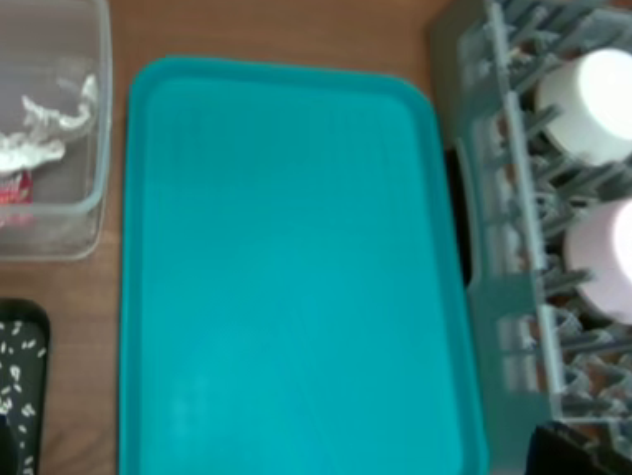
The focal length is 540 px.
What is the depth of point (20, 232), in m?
0.387
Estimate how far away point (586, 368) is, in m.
0.502
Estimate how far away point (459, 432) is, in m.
0.467
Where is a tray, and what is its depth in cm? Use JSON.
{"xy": [301, 412], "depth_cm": 44.3}
